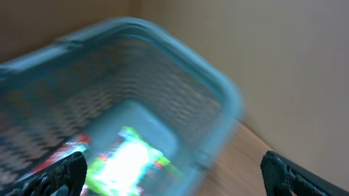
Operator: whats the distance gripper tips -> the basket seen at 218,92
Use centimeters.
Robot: roughly 26.1 cm
